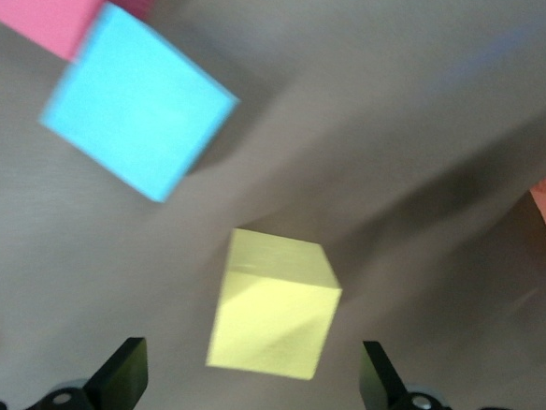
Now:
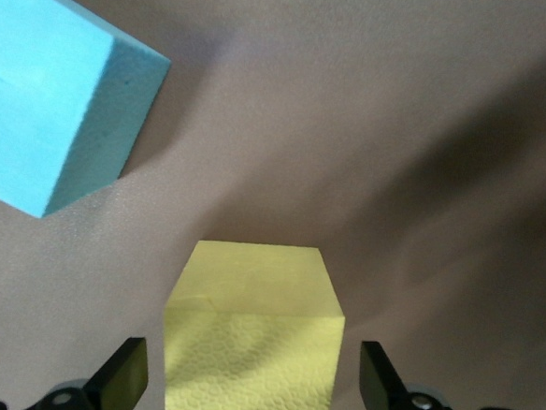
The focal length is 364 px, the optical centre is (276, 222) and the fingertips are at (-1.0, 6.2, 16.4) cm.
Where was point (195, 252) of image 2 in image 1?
[237, 236]
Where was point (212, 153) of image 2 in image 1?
[256, 167]
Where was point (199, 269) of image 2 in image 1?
[243, 248]
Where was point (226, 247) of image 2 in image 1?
[257, 235]
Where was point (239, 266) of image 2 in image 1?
[269, 249]
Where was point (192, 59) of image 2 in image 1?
[254, 99]
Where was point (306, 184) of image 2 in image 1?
[320, 198]
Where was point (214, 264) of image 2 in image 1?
[252, 246]
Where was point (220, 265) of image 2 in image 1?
[256, 247]
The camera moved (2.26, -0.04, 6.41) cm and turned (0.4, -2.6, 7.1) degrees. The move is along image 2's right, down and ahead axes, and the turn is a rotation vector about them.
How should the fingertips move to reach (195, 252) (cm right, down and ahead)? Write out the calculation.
In image 1: (237, 236)
Lens distortion: small
With the camera's turn undone = (237, 236) rotated by (-0.4, 2.6, -7.1) degrees = (256, 242)
Disparity in x = 256 - 195 = 61 px
Pixels from centre = 256 - 276 = -20 px
Depth = (focal length * move right - pixels from centre * move ahead) / disparity = (364 * 2.26 - (-20) * 6.41) / 61 = (822.64 - (-128.2)) / 61 = 950.84 / 61 = 15.6 cm
Right of the camera = (x - centre x) * depth / focal length = (195 - 276) * 15.6 / 364 = -3.5 cm
Down from the camera = (y - centre y) * depth / focal length = (252 - 222) * 15.6 / 364 = 1.3 cm
From the fingertips = (right, down, depth) - fingertips = (-3.5, 1.3, 15.6) - (-1.0, 6.2, 16.4) = (-2.5, -4.9, -0.8) cm
If I closed now, would that point be between the fingertips? no
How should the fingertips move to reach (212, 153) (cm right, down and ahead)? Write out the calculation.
In image 1: (256, 167)
Lens distortion: small
With the camera's turn undone = (256, 167) rotated by (-0.4, 2.6, -7.1) degrees = (266, 172)
Disparity in x = 266 - 212 = 54 px
Pixels from centre = 266 - 276 = -10 px
Depth = (focal length * move right - pixels from centre * move ahead) / disparity = (364 * 2.26 - (-10) * 6.41) / 54 = (822.64 - (-64.1)) / 54 = 886.74 / 54 = 16.4 cm
Right of the camera = (x - centre x) * depth / focal length = (212 - 276) * 16.4 / 364 = -2.9 cm
Down from the camera = (y - centre y) * depth / focal length = (153 - 222) * 16.4 / 364 = -3.1 cm
From the fingertips = (right, down, depth) - fingertips = (-2.9, -3.1, 16.4) - (-1.0, 6.2, 16.4) = (-1.9, -9.3, 0.0) cm
If I closed now, would that point be between the fingertips? no
